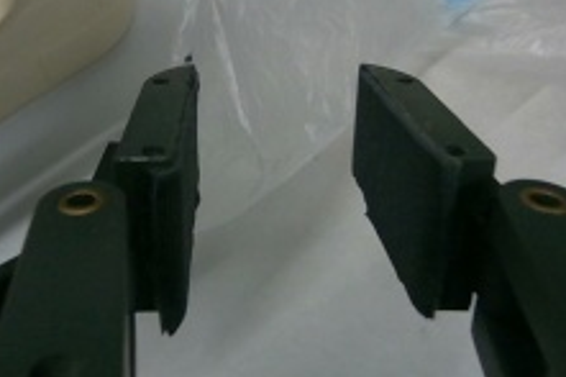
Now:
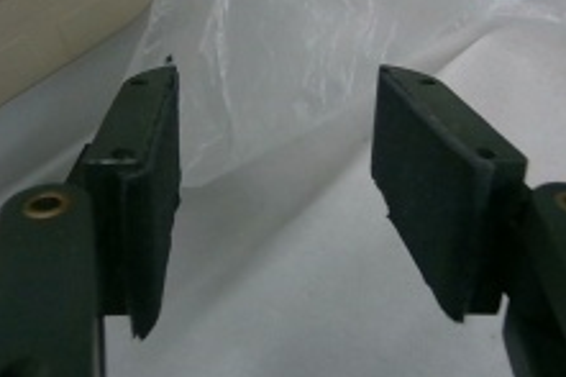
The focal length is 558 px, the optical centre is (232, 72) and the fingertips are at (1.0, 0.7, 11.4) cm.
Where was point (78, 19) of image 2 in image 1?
[58, 52]
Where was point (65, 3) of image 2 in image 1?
[46, 40]
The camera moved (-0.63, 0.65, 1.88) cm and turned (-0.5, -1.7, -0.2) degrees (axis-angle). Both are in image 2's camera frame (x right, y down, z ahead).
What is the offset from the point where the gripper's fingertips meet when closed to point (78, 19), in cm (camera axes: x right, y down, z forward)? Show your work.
Match in image 1: (58, 52)
Lens distortion: small
Without the rotation = (58, 52) rotated by (0.5, 1.7, 0.2) degrees = (76, 47)
Disparity in y = 47 - 19 = 28 px
Pixels from centre = 47 - 72 = -25 px
Depth = (focal length * move down - pixels from centre * move ahead) / disparity = (558 * 0.65 - (-25) * 1.88) / 28 = (362.7 - (-47)) / 28 = 409.7 / 28 = 14.6 cm
Right of the camera = (x - centre x) * depth / focal length = (78 - 232) * 14.6 / 558 = -4.0 cm
Down from the camera = (y - centre y) * depth / focal length = (19 - 72) * 14.6 / 558 = -1.4 cm
Offset = (right, down, depth) - fingertips = (-4.0, -1.4, 14.6) - (1.0, 0.7, 11.4) = (-5.0, -2.1, 3.2) cm
Between the fingers? no
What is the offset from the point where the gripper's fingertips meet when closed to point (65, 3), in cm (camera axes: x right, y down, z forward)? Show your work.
Match in image 1: (46, 40)
Lens distortion: small
Without the rotation = (46, 40) rotated by (0.5, 1.7, 0.2) degrees = (64, 35)
Disparity in y = 35 - 3 = 32 px
Pixels from centre = 35 - 72 = -37 px
Depth = (focal length * move down - pixels from centre * move ahead) / disparity = (558 * 0.65 - (-37) * 1.88) / 32 = (362.7 - (-69.56)) / 32 = 432.26 / 32 = 13.5 cm
Right of the camera = (x - centre x) * depth / focal length = (65 - 232) * 13.5 / 558 = -4.0 cm
Down from the camera = (y - centre y) * depth / focal length = (3 - 72) * 13.5 / 558 = -1.7 cm
Offset = (right, down, depth) - fingertips = (-4.0, -1.7, 13.5) - (1.0, 0.7, 11.4) = (-5.0, -2.4, 2.1) cm
Between the fingers? no
